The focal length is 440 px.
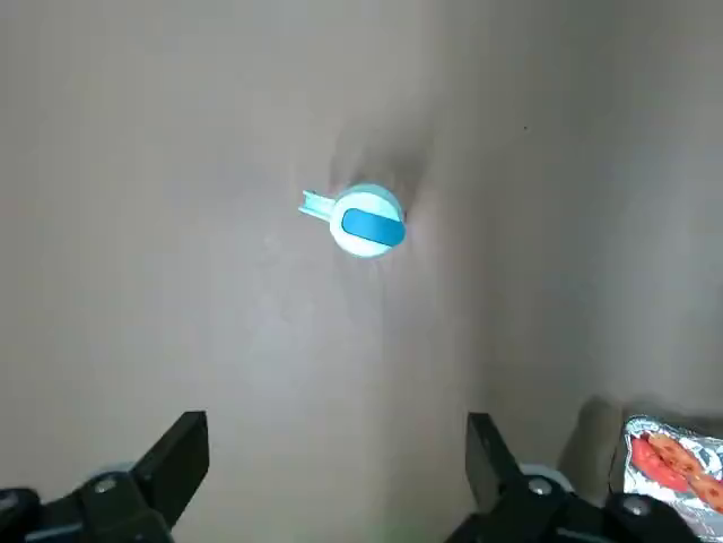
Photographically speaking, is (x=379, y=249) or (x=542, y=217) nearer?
(x=379, y=249)

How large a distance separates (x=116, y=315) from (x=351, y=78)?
0.442 m

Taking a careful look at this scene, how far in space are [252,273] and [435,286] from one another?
9.51 inches

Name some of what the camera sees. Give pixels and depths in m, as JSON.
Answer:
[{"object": "light-blue cap", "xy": [364, 222], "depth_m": 0.364}]

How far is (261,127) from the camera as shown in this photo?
21.38 inches

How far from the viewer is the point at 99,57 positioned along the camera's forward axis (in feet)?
1.748

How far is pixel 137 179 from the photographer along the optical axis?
1.839 feet

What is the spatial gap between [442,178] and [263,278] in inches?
10.41

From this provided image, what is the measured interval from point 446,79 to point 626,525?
527 mm

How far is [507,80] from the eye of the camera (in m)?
0.523

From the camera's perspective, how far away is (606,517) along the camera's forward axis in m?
0.092

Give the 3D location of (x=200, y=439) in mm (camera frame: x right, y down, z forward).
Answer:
(-51, 51, 137)

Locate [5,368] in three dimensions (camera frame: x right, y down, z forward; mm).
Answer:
(-510, 129, 619)

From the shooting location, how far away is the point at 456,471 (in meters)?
0.626

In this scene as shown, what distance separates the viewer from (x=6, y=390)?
0.626 m

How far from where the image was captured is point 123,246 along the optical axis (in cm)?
57.8

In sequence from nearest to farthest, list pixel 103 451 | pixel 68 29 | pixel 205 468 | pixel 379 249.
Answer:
pixel 205 468 < pixel 379 249 < pixel 68 29 < pixel 103 451

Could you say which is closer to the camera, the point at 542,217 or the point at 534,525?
the point at 534,525
